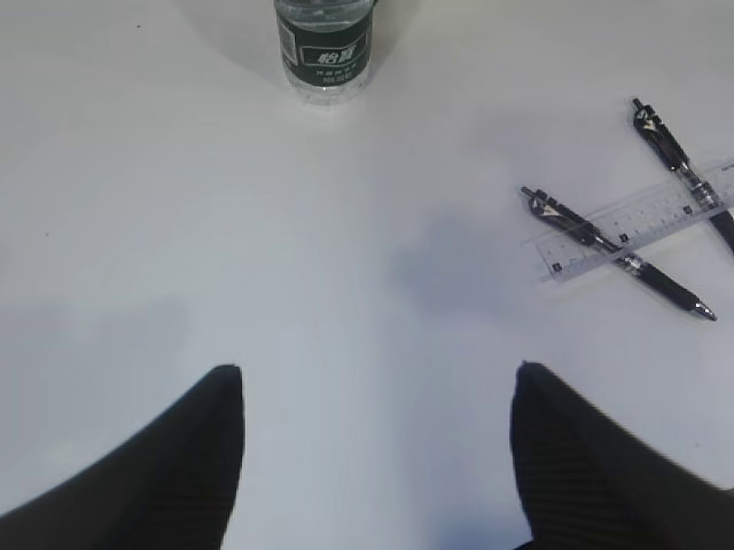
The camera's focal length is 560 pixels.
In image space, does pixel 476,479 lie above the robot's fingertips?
No

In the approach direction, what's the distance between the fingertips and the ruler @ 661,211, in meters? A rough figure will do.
~0.27 meters

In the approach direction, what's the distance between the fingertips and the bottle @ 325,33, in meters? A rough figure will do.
~0.24 meters

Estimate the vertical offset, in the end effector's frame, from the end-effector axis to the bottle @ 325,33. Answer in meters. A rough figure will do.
0.08 meters up

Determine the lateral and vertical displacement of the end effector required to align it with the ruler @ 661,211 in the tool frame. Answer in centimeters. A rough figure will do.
19 centimeters right; 4 centimeters down

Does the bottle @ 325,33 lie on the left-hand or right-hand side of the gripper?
Left

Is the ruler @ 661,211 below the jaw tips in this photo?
No

